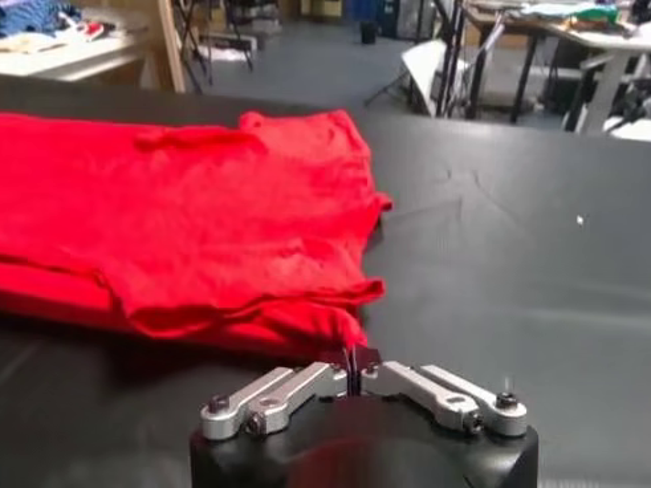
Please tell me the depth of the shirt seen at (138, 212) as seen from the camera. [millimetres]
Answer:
Around 356 mm
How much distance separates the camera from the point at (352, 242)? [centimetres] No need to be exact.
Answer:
Around 34 cm
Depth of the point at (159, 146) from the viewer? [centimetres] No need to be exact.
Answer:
Around 45 cm
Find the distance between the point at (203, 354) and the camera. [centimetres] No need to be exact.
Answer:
Around 26 cm
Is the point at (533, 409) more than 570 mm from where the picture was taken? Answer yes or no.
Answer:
No
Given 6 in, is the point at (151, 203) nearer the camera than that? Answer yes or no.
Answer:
No
